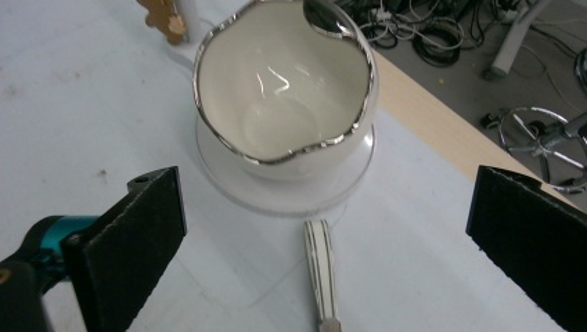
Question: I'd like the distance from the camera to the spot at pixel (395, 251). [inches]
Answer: around 9.9 in

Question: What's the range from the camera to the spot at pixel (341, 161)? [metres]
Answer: around 0.208 m

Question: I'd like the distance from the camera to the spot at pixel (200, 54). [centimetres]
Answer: around 20.9 cm

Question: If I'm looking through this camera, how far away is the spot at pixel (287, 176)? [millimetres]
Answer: around 206 mm

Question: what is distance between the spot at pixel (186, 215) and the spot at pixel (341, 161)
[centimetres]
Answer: around 13.3 cm

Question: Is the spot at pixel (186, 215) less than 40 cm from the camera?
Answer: yep

